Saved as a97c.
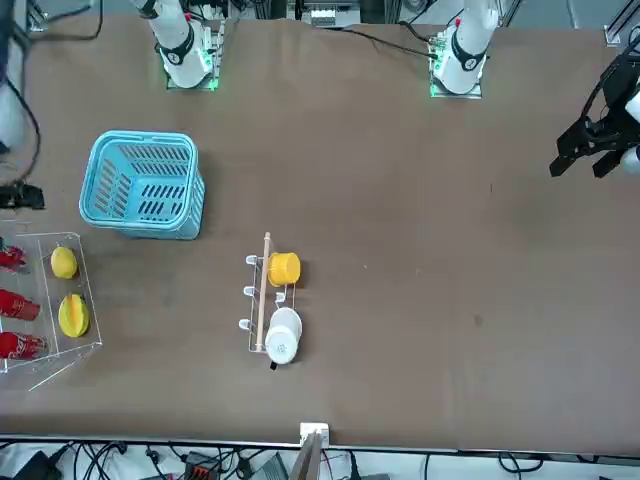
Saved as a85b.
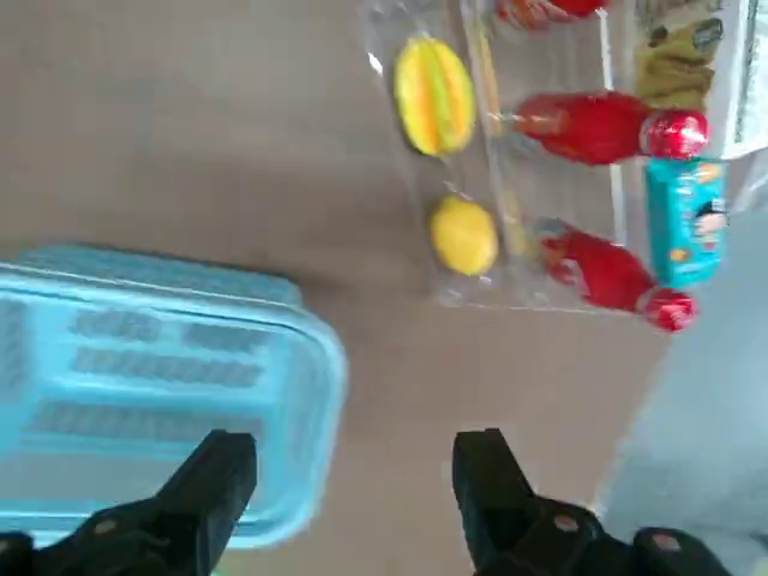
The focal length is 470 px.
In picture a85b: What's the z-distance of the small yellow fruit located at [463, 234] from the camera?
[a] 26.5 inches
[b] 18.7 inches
[b]
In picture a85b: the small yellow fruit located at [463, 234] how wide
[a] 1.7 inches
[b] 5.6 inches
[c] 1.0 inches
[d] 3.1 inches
[d]
